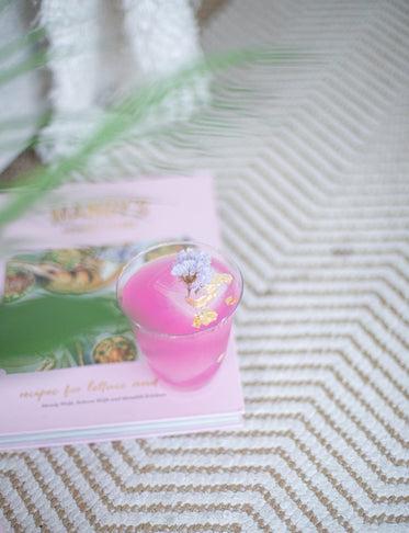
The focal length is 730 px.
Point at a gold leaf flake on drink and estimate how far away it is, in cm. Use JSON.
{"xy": [209, 291], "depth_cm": 49.0}
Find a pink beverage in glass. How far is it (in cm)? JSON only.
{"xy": [181, 309], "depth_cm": 49.0}
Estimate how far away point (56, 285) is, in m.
0.573
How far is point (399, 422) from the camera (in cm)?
52.8
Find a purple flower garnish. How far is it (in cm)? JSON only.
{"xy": [193, 269], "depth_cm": 47.7}
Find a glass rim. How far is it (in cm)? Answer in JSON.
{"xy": [184, 244], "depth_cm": 51.7}
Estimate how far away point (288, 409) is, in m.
0.531
